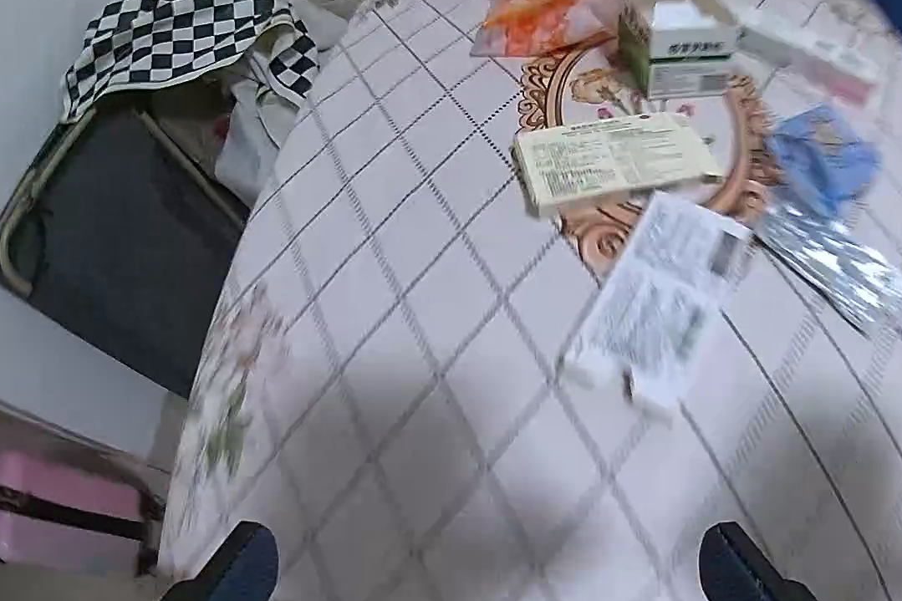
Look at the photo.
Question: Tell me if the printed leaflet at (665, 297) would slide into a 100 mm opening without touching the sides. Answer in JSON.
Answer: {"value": true}

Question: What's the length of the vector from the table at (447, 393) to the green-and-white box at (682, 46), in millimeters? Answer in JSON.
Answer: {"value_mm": 315}

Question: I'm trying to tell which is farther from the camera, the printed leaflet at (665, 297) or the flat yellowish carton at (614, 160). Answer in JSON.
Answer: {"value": "flat yellowish carton"}

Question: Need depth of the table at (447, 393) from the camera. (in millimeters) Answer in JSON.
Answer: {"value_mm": 292}

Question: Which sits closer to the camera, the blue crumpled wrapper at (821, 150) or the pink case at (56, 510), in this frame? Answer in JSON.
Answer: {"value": "blue crumpled wrapper"}

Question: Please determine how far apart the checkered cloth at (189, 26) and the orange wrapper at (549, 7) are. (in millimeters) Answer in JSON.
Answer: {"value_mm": 804}

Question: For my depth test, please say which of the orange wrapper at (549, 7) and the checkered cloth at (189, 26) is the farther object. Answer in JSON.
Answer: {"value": "checkered cloth"}

